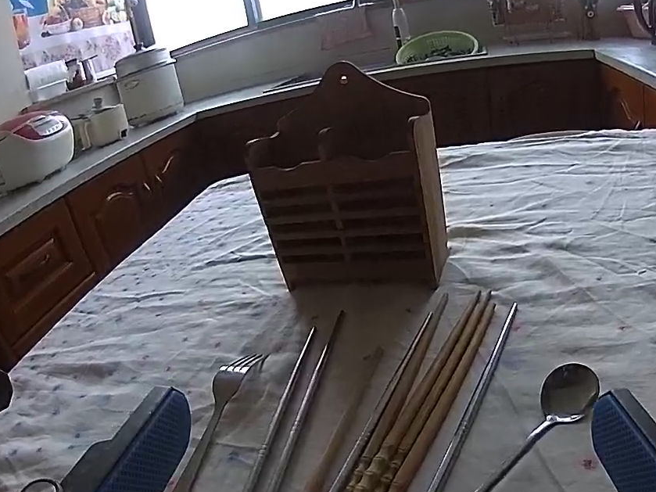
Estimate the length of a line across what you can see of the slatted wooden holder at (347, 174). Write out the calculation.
Physical span ≈ 18.9 cm
Edges: (330, 67), (357, 282)
Span in the image = √((357 − 330)² + (282 − 67)²) = 217 px
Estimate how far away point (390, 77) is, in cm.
148.6
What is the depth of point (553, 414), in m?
0.25
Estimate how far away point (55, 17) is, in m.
1.61
